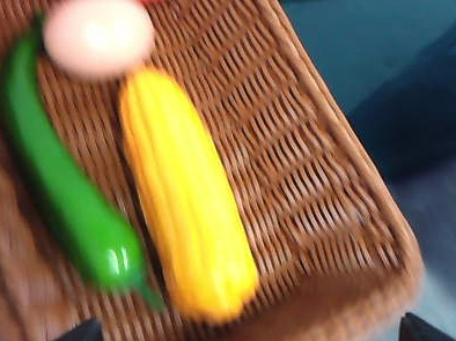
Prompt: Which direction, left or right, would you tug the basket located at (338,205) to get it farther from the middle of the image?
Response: Right

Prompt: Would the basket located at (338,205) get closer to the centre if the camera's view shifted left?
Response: No

